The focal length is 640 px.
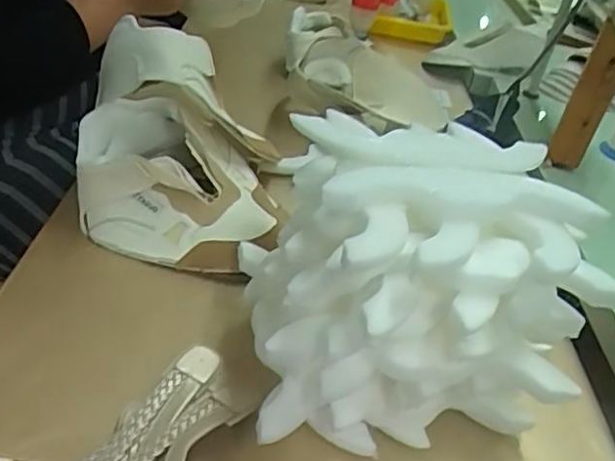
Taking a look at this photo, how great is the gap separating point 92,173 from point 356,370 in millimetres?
328

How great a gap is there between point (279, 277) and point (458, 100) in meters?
0.726

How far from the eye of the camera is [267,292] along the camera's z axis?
1.671 ft

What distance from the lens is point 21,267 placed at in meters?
0.584

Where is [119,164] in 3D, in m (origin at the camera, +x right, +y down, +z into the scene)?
(-0.176, -0.062, 0.604)

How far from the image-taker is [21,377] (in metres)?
0.490

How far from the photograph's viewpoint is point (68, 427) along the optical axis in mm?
458

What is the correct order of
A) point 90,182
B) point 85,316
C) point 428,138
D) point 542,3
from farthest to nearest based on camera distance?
point 542,3
point 90,182
point 85,316
point 428,138

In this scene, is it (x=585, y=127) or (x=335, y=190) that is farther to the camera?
(x=585, y=127)

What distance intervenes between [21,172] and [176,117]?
10.83 inches

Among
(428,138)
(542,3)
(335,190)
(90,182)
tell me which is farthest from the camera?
(542,3)

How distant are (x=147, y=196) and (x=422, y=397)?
322mm

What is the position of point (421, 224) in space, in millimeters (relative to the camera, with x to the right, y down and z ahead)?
(80, -4, 452)

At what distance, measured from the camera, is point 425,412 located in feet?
1.558

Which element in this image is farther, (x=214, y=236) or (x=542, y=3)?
(x=542, y=3)

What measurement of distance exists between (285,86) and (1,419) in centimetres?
59.1

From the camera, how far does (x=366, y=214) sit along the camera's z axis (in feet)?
1.411

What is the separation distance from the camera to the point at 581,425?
0.527 metres

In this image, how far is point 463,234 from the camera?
0.438 meters

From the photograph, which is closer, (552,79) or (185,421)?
(185,421)

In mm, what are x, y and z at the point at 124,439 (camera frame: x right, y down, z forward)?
(-123, 140, 434)

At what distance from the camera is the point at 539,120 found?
1.074 m

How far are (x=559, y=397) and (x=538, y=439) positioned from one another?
0.085 metres
